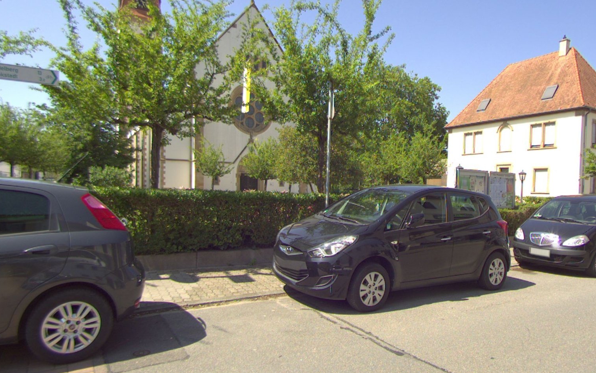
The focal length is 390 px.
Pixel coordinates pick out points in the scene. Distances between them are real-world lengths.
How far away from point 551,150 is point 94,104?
106 ft

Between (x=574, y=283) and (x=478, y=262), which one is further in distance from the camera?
(x=574, y=283)

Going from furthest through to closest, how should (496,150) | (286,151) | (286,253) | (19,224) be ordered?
(496,150), (286,151), (286,253), (19,224)

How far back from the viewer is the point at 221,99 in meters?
6.77

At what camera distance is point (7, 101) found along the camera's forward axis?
21.5m

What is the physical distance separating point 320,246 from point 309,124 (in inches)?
194

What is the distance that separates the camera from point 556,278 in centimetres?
684

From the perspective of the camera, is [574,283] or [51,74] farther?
[574,283]

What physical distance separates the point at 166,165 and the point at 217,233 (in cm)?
3102

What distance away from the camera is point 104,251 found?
342 cm

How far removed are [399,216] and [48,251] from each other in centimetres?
390

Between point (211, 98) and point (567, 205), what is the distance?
8.73m

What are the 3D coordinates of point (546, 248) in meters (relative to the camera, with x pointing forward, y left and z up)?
(7.65, -5.11, -1.22)

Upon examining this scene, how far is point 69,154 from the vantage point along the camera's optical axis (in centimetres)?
3621

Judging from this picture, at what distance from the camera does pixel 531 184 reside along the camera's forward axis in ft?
99.9

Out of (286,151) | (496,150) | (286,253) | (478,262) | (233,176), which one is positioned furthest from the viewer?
(233,176)

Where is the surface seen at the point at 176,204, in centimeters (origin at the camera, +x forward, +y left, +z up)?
(656, 202, -28)

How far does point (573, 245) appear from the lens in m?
7.24

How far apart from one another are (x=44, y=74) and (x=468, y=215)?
6.41m

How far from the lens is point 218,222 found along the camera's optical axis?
22.5 feet

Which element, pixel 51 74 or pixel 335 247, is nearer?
pixel 335 247

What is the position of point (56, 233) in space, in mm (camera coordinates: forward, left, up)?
(3292, 1993, -376)

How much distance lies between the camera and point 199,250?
6722 millimetres
